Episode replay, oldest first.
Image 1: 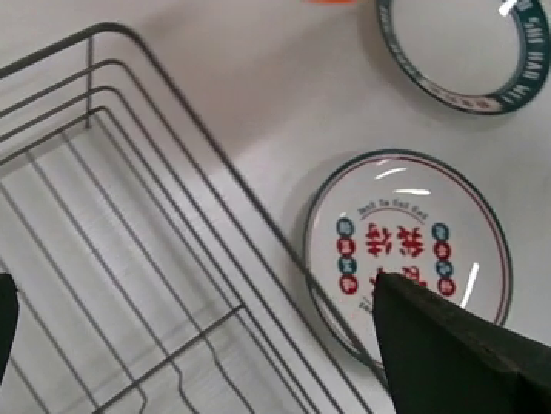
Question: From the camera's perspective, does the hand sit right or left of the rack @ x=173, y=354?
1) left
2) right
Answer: 2) right

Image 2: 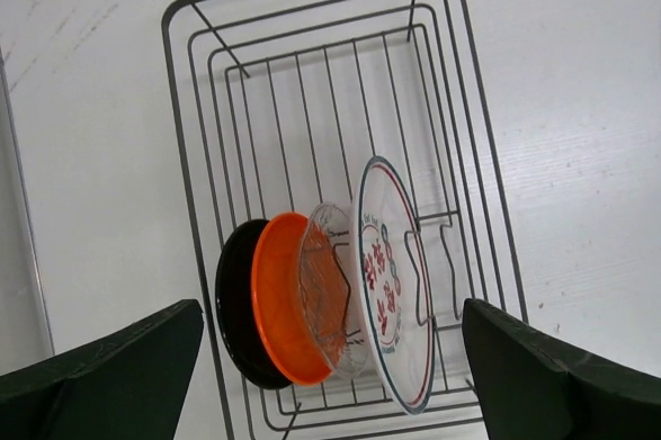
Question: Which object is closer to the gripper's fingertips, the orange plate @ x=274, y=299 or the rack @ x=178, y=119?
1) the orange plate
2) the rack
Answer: 1) the orange plate

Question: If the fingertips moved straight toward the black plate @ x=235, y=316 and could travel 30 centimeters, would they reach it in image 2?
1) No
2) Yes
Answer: 2) Yes

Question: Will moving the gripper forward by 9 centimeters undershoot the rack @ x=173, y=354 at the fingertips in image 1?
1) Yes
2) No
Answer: 1) Yes

